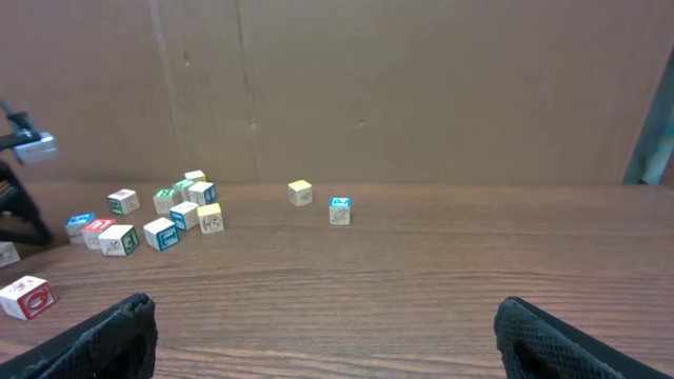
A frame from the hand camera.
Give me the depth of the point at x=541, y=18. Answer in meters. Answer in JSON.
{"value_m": 0.500}

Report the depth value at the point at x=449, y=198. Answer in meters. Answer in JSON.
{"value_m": 0.565}

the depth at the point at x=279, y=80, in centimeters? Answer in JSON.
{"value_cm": 57.1}

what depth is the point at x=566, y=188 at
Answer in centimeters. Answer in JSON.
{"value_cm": 58.8}

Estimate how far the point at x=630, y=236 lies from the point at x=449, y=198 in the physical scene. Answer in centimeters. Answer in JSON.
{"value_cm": 23.9}

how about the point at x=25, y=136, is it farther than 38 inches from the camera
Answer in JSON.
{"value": false}

